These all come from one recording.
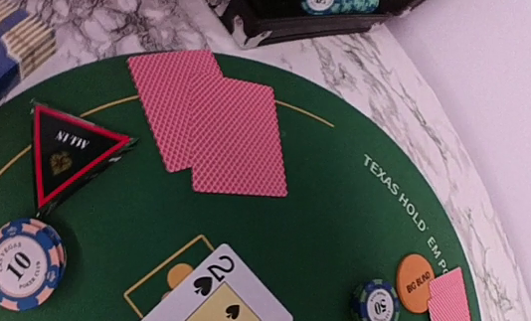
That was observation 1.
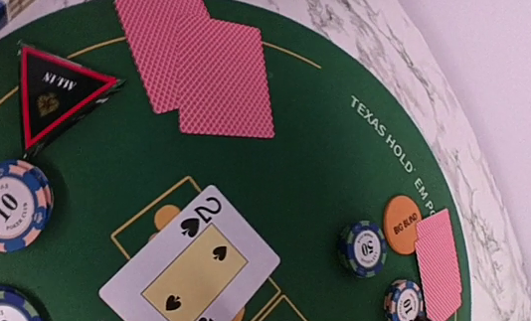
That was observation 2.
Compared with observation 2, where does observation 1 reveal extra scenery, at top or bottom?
top
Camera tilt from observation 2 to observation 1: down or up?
up
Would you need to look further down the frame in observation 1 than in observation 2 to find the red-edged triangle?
yes
